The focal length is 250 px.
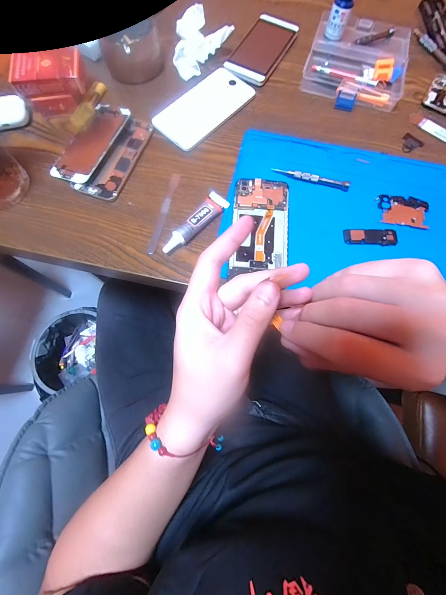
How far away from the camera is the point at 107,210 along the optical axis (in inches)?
13.07

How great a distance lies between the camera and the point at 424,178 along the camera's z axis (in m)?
0.35

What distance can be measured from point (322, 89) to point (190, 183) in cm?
26.4

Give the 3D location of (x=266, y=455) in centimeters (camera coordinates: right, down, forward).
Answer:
(5.2, 18.7, 29.8)

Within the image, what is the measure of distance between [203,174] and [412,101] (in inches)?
13.76

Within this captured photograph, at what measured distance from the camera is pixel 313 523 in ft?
0.67

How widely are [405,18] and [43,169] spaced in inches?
25.84

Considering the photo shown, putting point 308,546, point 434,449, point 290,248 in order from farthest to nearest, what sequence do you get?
point 434,449, point 290,248, point 308,546

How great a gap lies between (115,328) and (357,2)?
0.79m

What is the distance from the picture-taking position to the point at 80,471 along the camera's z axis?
1.538ft

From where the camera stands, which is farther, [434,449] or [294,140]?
[434,449]

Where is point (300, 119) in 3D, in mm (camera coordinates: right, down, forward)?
(115, -265, 376)

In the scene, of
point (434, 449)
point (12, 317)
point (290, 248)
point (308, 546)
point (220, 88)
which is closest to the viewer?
point (308, 546)

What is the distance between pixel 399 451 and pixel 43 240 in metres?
0.62

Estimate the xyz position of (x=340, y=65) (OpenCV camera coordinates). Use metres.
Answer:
(0.191, -0.377, 0.410)

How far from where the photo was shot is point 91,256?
31.2 cm

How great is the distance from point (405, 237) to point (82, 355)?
0.89m

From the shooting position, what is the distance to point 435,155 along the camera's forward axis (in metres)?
0.36

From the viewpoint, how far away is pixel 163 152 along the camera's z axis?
353 mm

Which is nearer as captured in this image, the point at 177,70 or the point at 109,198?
the point at 109,198

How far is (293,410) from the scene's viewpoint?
15.59 inches

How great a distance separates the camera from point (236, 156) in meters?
0.35
